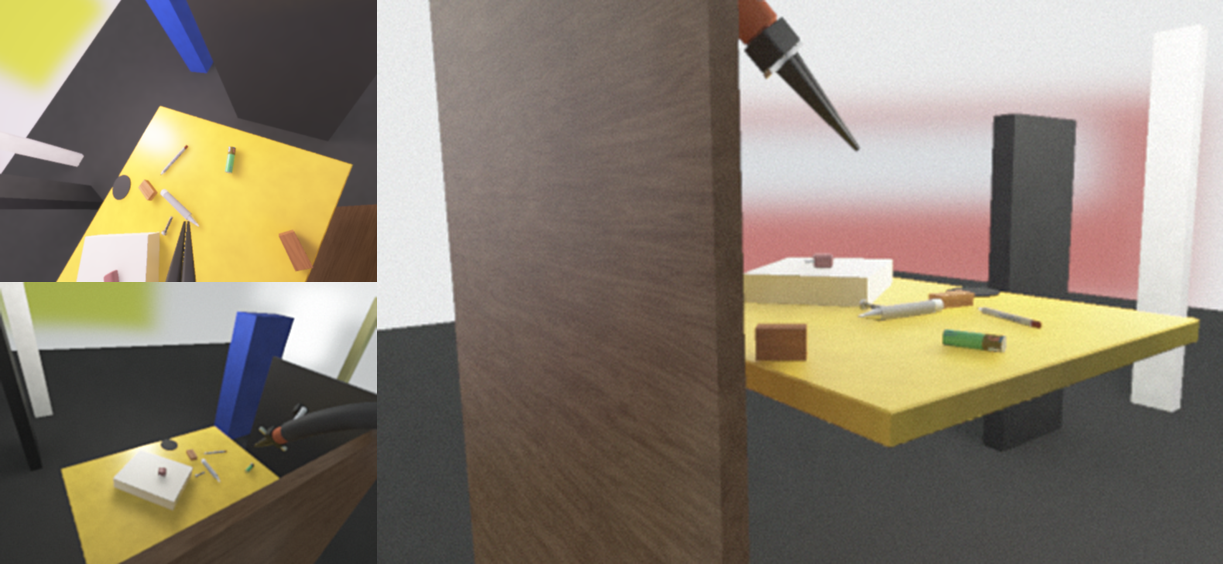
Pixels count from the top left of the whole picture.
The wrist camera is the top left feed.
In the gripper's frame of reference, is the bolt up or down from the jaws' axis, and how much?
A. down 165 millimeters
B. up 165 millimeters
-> A
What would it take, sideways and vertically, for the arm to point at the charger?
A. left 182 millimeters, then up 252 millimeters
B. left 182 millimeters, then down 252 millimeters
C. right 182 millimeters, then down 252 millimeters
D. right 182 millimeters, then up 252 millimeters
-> B
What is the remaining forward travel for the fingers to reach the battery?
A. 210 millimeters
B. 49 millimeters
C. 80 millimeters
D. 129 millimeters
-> A
